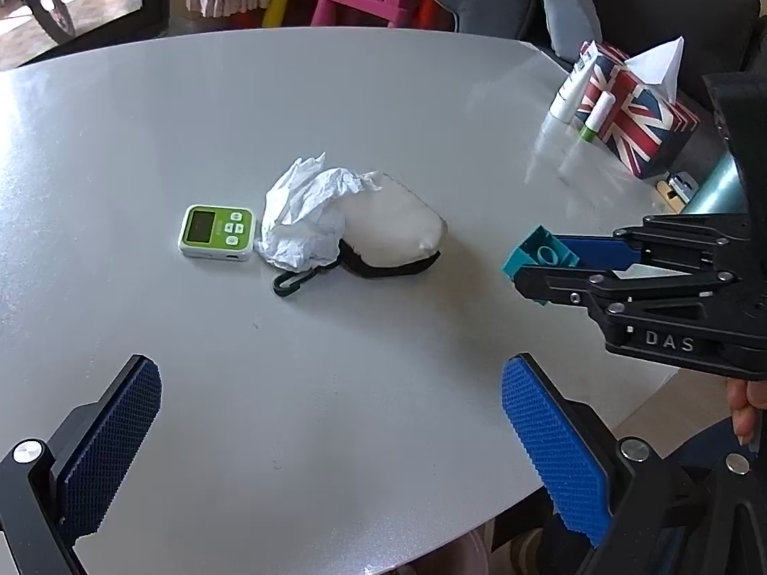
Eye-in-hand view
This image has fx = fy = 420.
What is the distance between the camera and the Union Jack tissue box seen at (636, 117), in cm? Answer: 39.3 cm
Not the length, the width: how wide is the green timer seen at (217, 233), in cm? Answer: 4.5 cm
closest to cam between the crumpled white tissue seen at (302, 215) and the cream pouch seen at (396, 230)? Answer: The crumpled white tissue
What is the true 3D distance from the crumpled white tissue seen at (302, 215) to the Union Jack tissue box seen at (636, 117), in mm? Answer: 438 mm
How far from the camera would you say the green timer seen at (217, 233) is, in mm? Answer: 258 mm
